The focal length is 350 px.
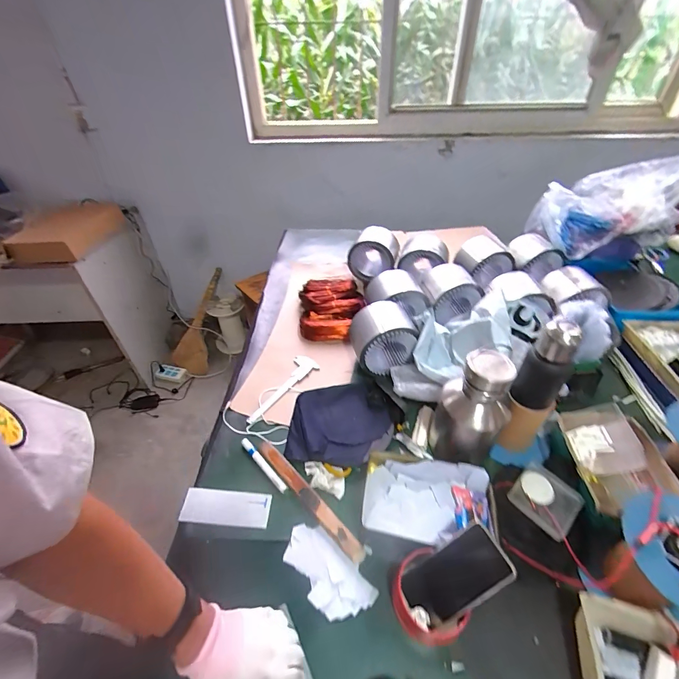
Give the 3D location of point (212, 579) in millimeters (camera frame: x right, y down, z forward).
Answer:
(-204, 385, 560)

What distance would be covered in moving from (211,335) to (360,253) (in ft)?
4.040

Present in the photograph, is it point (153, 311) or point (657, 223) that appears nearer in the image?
point (657, 223)

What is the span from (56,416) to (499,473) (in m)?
0.709

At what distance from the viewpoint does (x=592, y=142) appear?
1.540 meters

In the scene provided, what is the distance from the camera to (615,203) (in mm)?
1120

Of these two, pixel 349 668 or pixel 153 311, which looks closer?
pixel 349 668

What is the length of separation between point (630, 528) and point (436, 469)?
276 millimetres

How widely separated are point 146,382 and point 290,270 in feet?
3.903

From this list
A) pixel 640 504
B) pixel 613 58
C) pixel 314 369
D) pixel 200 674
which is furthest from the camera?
pixel 613 58

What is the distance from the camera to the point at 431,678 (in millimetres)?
471

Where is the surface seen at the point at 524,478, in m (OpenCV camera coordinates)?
(0.336, 0.254, 0.635)

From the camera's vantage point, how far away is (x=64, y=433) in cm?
32.8

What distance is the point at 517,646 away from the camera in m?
0.498

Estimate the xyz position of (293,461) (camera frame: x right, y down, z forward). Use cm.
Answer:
(-9.1, 24.1, 68.9)

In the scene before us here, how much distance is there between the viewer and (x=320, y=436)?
27.52 inches

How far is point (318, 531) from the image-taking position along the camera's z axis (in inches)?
23.34

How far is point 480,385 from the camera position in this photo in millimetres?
575

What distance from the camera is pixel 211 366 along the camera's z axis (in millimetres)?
1961

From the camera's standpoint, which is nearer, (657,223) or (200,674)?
(200,674)

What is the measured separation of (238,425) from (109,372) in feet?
5.279

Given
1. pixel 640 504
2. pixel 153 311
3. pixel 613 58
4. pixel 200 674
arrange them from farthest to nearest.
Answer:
pixel 153 311 > pixel 613 58 > pixel 640 504 > pixel 200 674

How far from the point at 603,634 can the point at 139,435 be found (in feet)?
6.035
